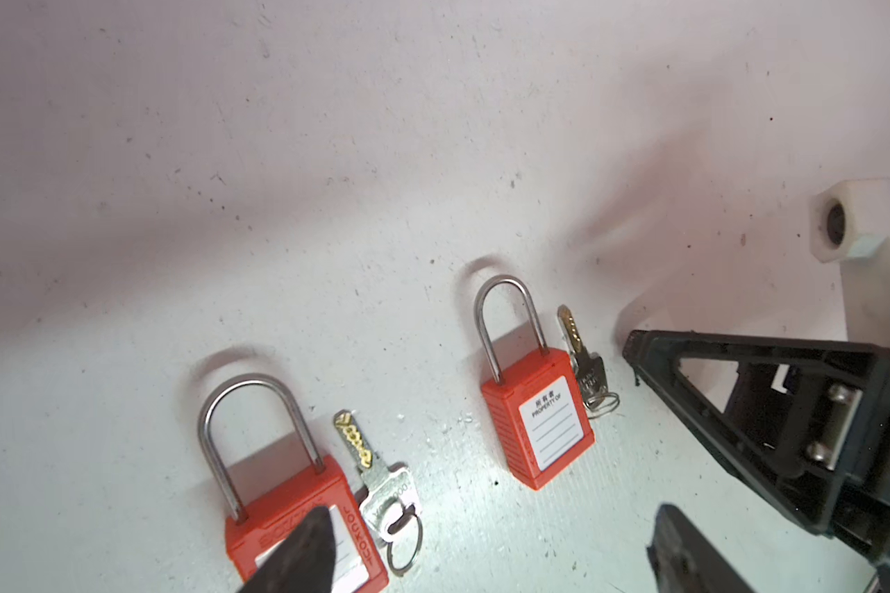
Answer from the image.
**Question:** Is the padlock at (532, 395) to your left, gripper-wise?
**Answer:** No.

**Question:** Along the approach direction, how far is the shackle at (241, 380) past the fingertips (cm)? Just the number.
**Answer:** 6.1

**Question:** Test item: indicate whether the shackle at (241, 380) is located left or right of the gripper.
**Answer:** left

**Question:** 20 cm forward along the gripper axis — would that still leave it short of the padlock at (532, 395)?
**Answer:** No.

**Question:** Give me the side offset to the key at (588, 366), measured from the fingertips. [cm] Just the number. Count left as positive.
**Answer:** -5.2

